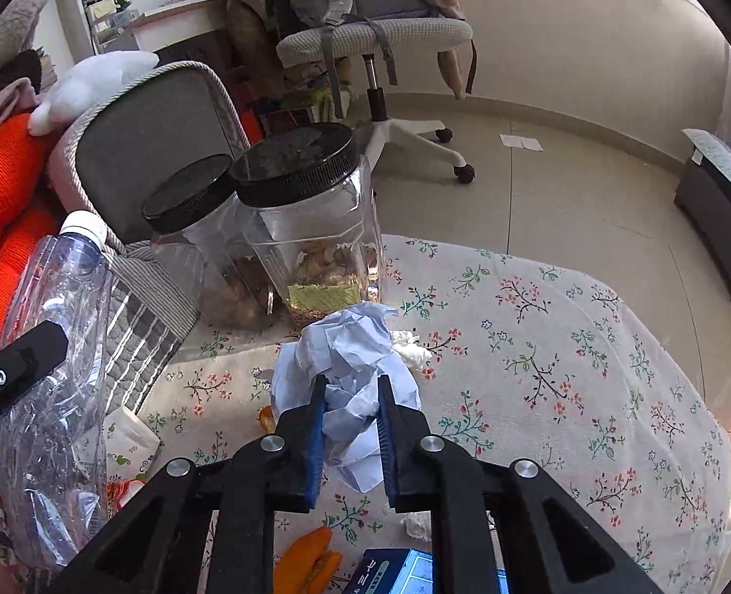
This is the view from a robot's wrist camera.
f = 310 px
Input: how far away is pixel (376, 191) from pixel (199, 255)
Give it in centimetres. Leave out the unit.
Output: 73
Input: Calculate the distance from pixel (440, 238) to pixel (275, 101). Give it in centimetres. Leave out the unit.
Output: 109
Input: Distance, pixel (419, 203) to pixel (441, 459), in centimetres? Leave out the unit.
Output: 82
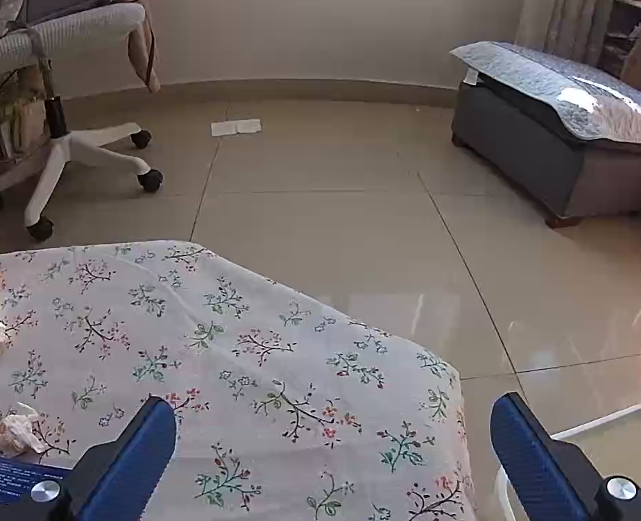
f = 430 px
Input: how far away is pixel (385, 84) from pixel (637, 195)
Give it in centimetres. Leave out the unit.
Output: 106
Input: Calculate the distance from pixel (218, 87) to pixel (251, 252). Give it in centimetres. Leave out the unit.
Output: 101
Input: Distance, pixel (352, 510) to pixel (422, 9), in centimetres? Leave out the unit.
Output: 171
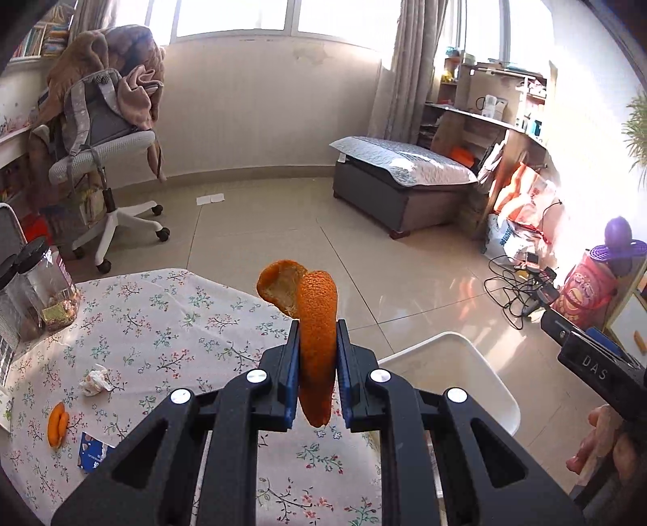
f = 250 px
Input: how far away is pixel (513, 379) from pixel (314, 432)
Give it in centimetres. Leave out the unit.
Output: 71
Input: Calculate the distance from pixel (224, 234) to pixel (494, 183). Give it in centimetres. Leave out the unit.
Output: 137
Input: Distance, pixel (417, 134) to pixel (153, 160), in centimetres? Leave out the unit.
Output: 166
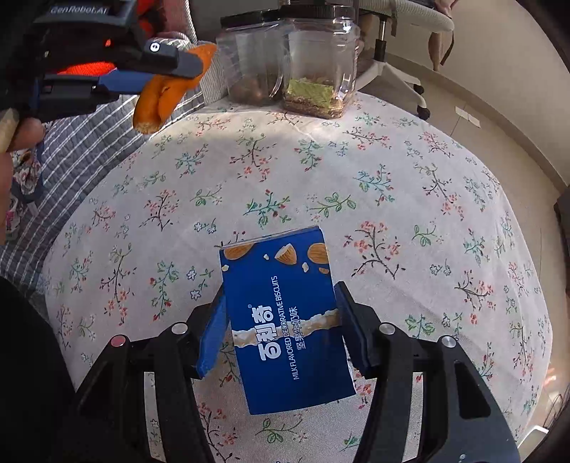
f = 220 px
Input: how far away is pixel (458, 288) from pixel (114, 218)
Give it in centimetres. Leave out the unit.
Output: 37
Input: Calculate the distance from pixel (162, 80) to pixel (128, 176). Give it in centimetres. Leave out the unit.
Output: 21
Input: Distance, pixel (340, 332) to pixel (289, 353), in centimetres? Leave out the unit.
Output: 3
